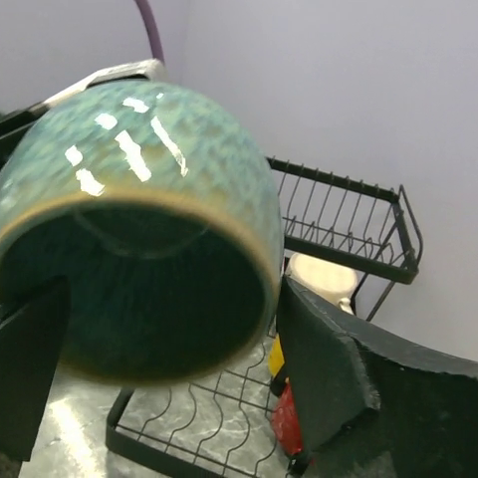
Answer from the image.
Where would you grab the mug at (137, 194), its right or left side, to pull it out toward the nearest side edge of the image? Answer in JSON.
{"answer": "left"}
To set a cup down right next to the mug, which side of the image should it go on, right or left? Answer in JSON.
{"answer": "left"}
